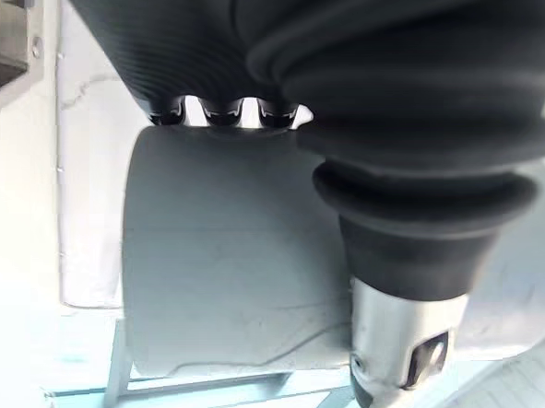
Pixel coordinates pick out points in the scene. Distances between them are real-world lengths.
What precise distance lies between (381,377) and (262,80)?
87 millimetres

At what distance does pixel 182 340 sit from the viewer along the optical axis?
0.083m

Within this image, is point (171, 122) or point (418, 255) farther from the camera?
point (171, 122)

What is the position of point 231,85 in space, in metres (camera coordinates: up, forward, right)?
(0.036, 0.085, -0.012)

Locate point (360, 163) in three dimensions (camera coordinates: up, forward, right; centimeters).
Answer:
(0.8, 5.8, 1.8)

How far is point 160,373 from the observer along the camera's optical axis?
0.095 metres

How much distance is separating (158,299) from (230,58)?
0.235 ft

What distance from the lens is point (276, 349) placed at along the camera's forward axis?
0.280 ft

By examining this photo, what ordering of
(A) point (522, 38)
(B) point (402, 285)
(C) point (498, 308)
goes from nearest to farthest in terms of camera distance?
1. (A) point (522, 38)
2. (B) point (402, 285)
3. (C) point (498, 308)

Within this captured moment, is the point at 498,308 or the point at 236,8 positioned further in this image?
the point at 498,308

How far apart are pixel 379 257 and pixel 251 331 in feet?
0.145

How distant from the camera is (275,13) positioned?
0.052 m

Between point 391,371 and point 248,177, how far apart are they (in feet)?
0.236

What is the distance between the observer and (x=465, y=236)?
2.27 inches

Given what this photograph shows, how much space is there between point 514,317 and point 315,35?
4.46 inches

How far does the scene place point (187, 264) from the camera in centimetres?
8.6

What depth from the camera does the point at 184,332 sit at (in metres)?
0.083

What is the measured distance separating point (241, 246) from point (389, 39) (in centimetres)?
6.5

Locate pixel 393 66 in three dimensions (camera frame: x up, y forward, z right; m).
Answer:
(0.023, 0.046, 0.020)

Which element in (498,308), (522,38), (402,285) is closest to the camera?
(522,38)

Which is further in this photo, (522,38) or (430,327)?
(430,327)

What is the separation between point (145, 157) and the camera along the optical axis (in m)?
0.100

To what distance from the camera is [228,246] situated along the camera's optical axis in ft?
0.289
